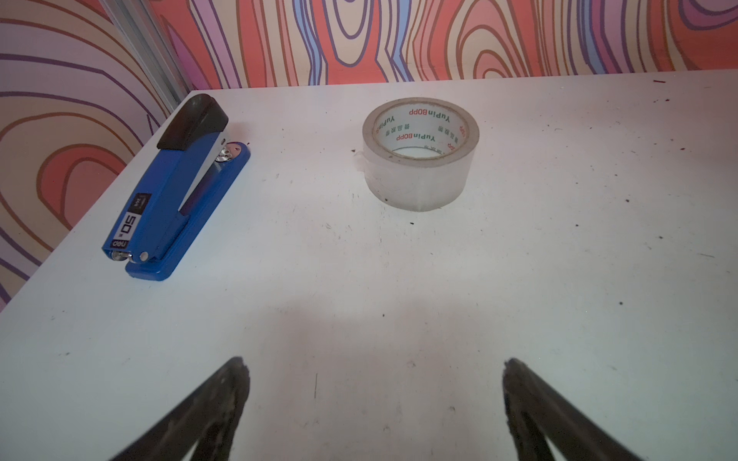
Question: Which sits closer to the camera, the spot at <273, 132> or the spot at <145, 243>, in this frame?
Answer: The spot at <145, 243>, I think.

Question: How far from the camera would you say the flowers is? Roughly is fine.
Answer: I'd need a view that shows the flowers, and this one doesn't.

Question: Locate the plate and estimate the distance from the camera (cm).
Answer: The camera can't see the plate from here.

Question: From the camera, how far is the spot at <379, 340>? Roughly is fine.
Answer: About 16 cm.

